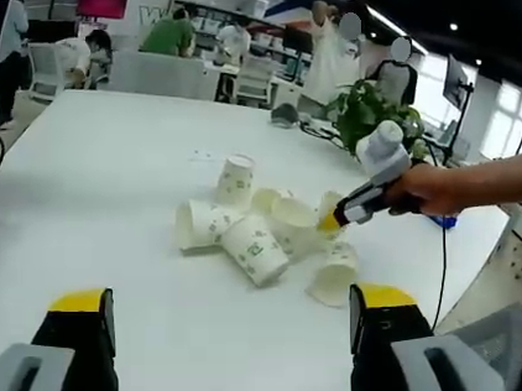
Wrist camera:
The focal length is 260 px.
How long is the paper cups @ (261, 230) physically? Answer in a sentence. Lengthwise, the paper cups @ (261, 230) comes in at around 0.094 metres.
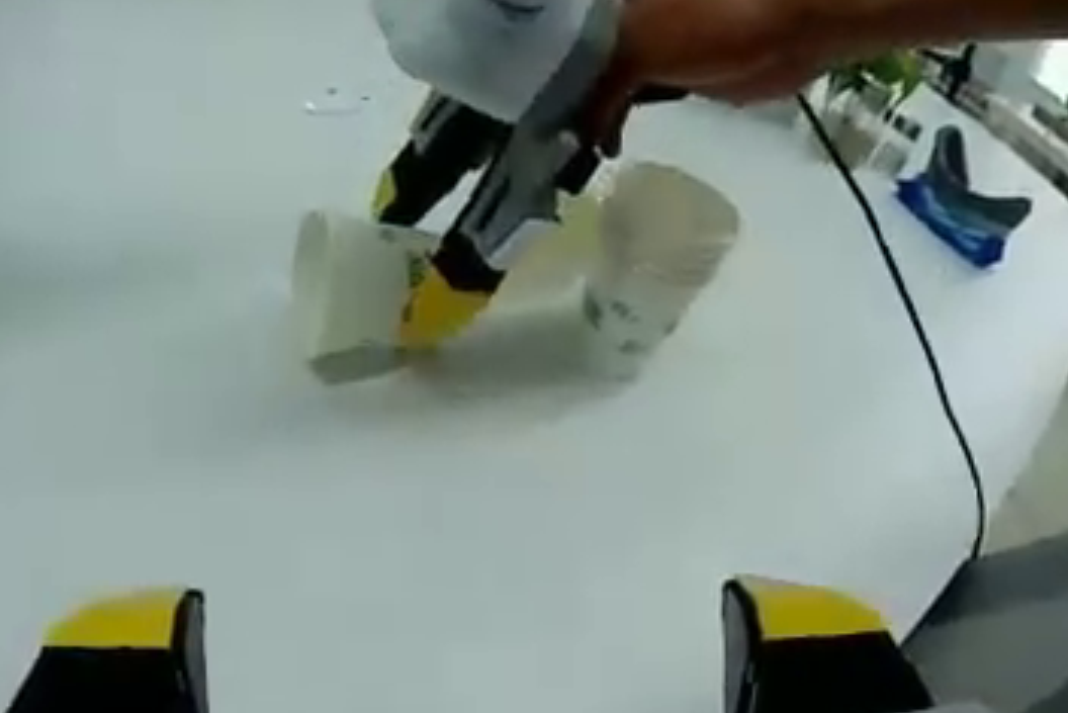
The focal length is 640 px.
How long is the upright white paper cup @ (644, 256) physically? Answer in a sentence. Lengthwise, the upright white paper cup @ (644, 256) comes in at around 0.102 metres.
